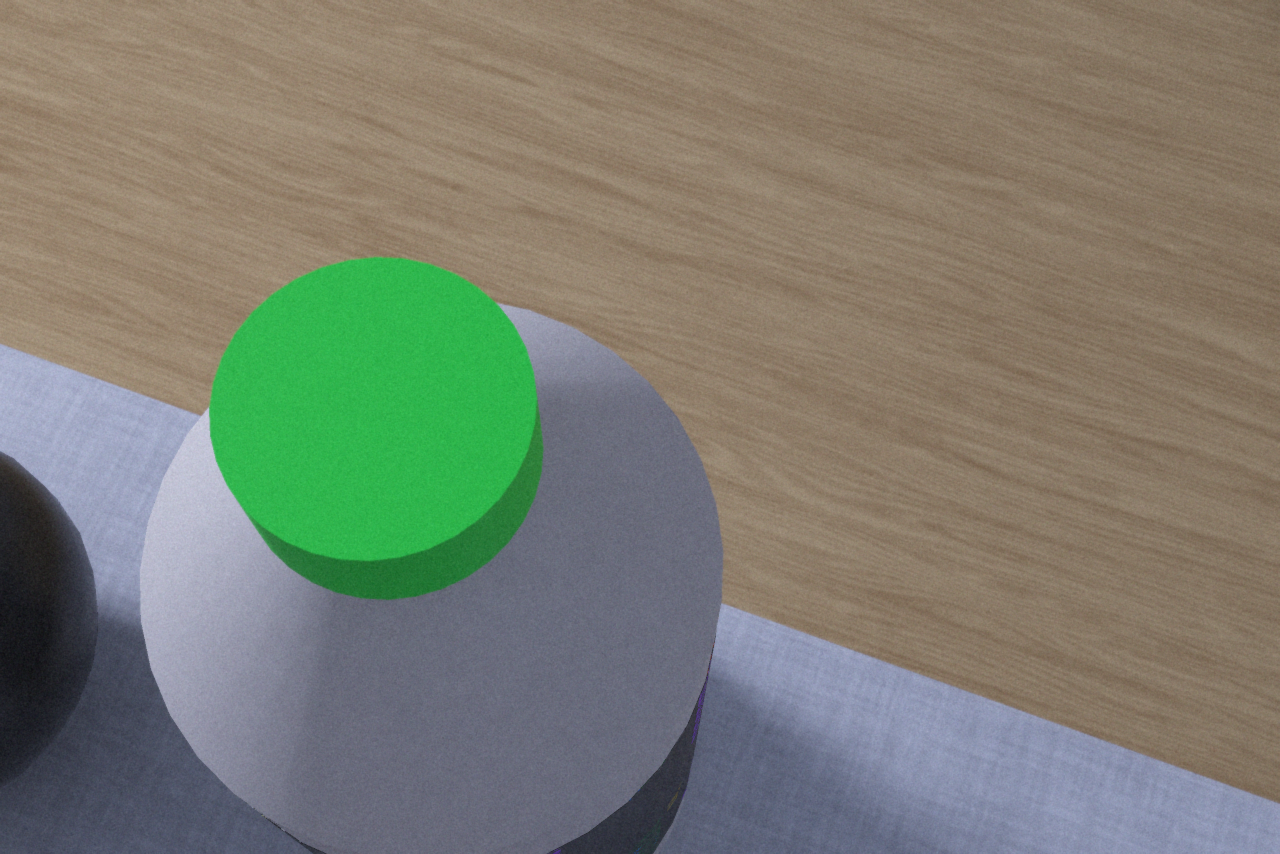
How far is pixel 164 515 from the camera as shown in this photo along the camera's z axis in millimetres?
201

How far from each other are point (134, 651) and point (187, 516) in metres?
0.136

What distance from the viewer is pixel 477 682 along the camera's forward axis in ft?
0.583

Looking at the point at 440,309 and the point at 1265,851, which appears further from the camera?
the point at 1265,851

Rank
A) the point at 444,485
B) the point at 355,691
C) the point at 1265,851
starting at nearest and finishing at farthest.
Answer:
the point at 444,485
the point at 355,691
the point at 1265,851

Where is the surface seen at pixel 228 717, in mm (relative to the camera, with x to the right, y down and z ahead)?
(-45, 32, 189)

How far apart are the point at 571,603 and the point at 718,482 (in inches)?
40.27

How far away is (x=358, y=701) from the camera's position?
0.178 m

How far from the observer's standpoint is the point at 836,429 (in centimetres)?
121.6

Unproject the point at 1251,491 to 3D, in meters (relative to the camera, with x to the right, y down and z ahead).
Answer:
(0.428, 0.045, 1.201)

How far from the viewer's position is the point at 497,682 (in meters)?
0.179

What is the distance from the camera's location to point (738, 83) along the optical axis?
51.91 inches

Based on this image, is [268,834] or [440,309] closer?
[440,309]

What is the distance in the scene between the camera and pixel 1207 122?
1.308 metres

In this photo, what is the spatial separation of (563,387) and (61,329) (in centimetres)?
112.9

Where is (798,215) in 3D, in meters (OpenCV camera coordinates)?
(0.118, -0.157, 1.278)

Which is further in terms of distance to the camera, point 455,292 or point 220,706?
point 220,706

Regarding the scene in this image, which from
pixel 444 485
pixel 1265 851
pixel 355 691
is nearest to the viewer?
pixel 444 485

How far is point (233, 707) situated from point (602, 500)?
46 millimetres

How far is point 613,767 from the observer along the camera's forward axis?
0.193 meters

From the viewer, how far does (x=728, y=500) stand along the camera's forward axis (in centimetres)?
119.7

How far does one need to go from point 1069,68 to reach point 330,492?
1256 mm
